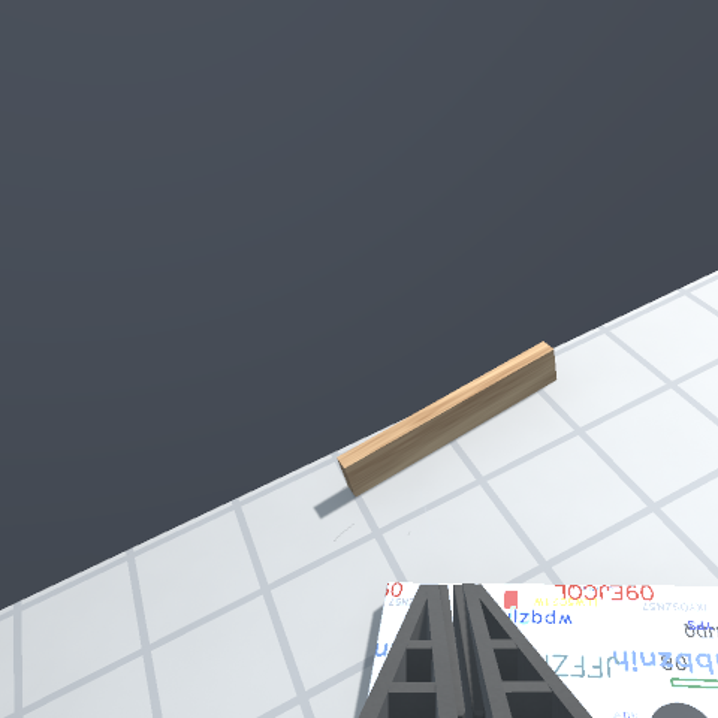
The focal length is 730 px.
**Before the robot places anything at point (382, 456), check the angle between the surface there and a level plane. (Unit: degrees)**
89°

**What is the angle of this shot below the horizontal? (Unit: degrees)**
38°

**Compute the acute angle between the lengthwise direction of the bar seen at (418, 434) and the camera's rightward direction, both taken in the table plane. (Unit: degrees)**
27°

